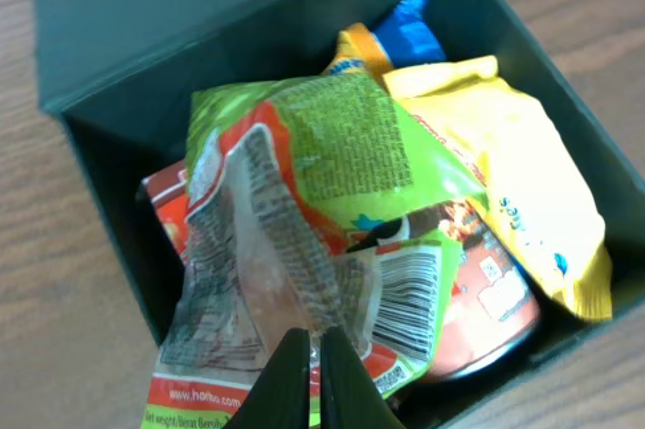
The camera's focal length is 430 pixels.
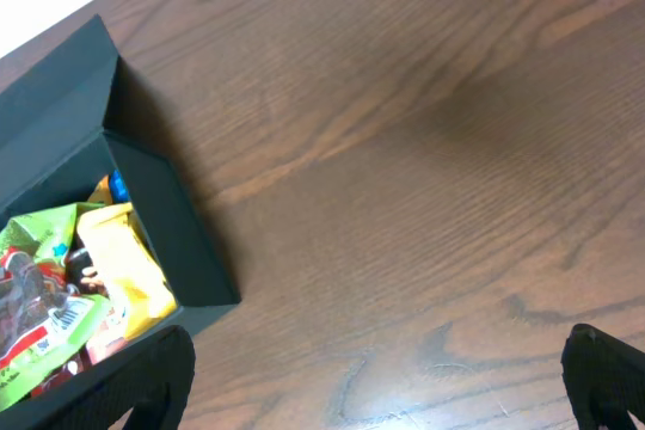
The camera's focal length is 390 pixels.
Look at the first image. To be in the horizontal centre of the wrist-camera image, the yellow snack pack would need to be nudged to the left.
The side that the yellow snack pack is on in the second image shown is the left.
